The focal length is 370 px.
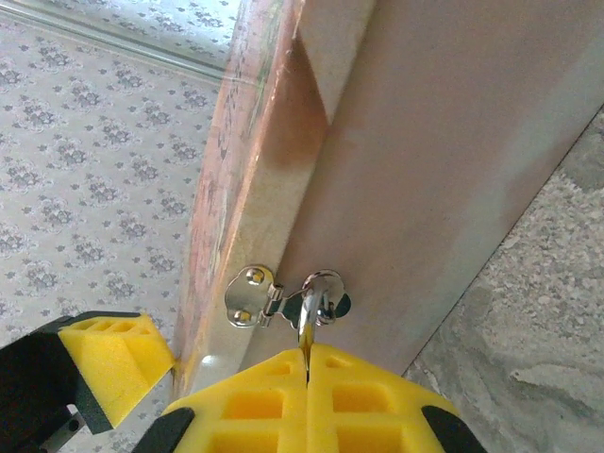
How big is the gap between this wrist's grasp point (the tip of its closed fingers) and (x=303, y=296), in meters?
0.02

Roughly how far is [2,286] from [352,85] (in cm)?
77.6

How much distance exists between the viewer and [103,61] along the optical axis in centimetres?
71.2

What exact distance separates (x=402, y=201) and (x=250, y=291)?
0.05 m

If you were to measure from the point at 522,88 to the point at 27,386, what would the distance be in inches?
9.47

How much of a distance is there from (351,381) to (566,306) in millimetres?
66

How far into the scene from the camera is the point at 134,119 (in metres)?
0.73

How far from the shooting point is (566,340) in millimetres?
96

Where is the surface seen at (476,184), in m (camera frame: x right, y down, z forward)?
(0.048, -0.012, 0.102)

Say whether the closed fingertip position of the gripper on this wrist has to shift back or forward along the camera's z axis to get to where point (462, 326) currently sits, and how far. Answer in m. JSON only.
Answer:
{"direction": "forward", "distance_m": 0.035}

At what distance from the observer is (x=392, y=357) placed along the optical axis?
0.14m

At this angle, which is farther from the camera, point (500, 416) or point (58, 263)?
point (58, 263)

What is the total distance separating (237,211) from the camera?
95mm

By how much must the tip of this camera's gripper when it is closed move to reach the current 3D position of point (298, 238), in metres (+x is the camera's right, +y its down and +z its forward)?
(-0.002, -0.032, 0.004)

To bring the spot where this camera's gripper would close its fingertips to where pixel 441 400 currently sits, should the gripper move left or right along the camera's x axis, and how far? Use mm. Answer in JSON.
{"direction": "right", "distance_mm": 24}

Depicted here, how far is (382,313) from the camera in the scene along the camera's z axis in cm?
12.4

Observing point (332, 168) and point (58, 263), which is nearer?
point (332, 168)

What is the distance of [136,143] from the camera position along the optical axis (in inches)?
28.53

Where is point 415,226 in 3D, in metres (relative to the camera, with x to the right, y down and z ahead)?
(0.032, 0.000, 0.105)

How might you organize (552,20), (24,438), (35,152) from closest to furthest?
1. (552,20)
2. (24,438)
3. (35,152)

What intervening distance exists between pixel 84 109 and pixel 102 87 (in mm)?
57

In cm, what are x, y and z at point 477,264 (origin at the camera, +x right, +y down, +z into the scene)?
(5.8, 1.3, 12.3)

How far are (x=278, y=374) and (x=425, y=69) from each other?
0.238ft

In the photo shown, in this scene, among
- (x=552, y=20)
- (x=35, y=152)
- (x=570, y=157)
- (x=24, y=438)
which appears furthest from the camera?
(x=35, y=152)

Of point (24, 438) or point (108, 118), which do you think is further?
point (108, 118)

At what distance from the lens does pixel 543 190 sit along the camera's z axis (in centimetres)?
10.9

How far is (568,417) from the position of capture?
92 mm
